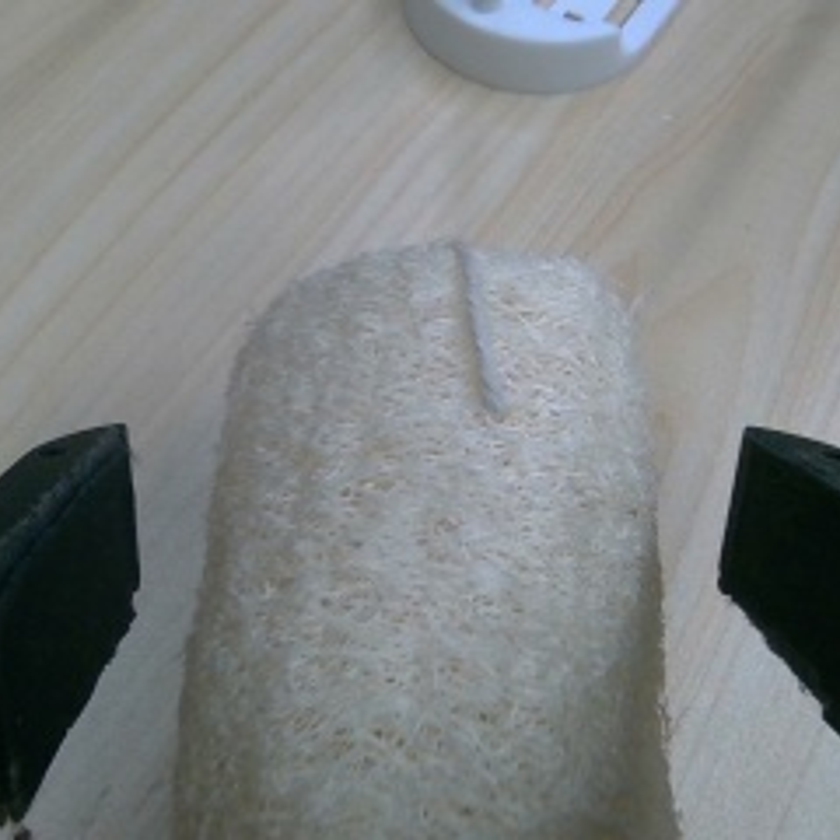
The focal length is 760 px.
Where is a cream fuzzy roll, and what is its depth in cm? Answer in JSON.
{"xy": [421, 677], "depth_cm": 7.9}
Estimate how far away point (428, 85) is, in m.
0.19
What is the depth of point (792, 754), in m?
0.13
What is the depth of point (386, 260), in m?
0.10
